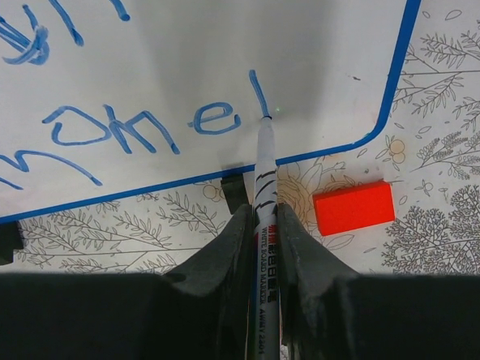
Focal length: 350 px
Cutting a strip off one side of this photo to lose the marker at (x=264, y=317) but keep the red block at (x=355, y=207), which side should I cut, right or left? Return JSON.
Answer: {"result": "left"}
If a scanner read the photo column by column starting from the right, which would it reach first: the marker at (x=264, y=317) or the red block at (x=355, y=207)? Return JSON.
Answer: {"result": "the red block"}
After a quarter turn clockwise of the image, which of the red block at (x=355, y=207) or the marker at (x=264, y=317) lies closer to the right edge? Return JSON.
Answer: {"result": "the red block"}
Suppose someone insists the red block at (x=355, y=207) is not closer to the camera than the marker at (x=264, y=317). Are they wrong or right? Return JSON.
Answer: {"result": "right"}
